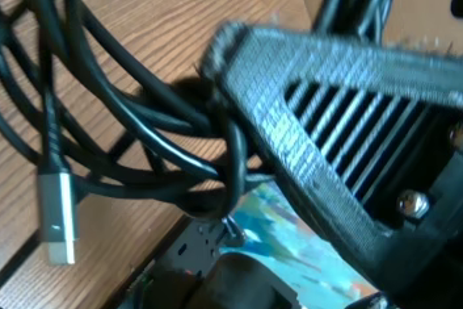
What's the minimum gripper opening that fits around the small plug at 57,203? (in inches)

0.4 inches

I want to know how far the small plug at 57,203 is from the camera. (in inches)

4.9 inches

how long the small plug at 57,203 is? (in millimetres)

28 millimetres

